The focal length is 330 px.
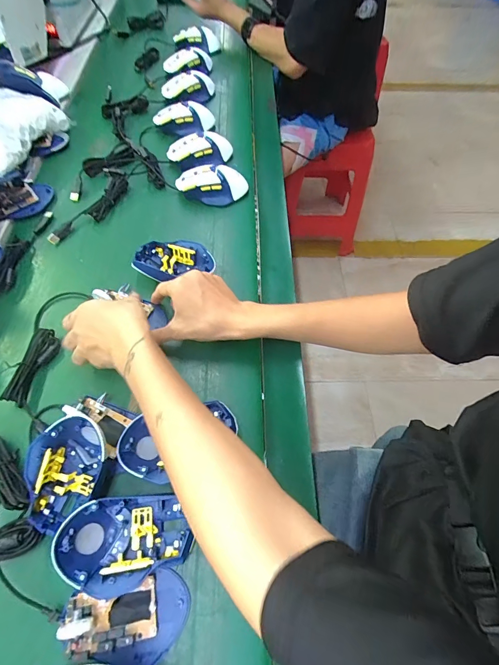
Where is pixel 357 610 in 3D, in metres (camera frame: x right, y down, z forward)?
(0.050, 0.130, 0.154)

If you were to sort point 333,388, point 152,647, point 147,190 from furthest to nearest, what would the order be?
point 333,388, point 147,190, point 152,647

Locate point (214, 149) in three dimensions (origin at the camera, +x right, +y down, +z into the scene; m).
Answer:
(-0.063, -0.331, 0.599)

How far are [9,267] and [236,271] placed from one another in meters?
0.327

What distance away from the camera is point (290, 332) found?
15.77 inches

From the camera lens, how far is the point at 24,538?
320 millimetres

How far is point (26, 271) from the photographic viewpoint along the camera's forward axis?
1.601 ft

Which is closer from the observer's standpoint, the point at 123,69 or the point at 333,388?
the point at 123,69

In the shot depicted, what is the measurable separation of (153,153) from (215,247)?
0.848 ft

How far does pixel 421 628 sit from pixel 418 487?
10.14 inches

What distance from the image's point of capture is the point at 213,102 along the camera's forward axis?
0.729m

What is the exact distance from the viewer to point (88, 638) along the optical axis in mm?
286

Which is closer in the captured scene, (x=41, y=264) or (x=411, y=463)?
(x=411, y=463)

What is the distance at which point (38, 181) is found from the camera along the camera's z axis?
575mm

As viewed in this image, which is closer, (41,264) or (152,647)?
(152,647)

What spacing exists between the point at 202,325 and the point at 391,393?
3.140ft

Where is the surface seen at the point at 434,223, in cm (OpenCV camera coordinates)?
(89.3, -52.5, 159.4)

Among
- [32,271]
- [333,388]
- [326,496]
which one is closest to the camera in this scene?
[326,496]

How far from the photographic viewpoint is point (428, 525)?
336 millimetres

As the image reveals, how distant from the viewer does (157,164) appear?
59.7cm

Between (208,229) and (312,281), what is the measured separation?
0.961m

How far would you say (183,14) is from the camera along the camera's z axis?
0.844 meters

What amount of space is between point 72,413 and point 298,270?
1185 mm
